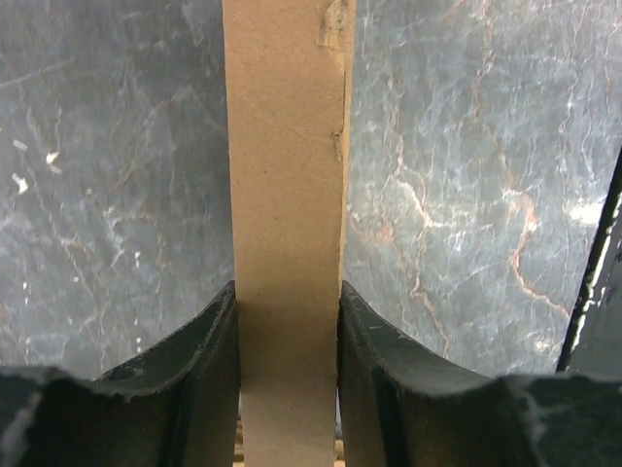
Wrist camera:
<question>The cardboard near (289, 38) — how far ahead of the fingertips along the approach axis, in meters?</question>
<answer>0.015 meters.</answer>
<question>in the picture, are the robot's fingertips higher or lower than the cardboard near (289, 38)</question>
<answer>Lower.</answer>
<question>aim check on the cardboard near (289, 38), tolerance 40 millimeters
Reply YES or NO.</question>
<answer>NO.</answer>
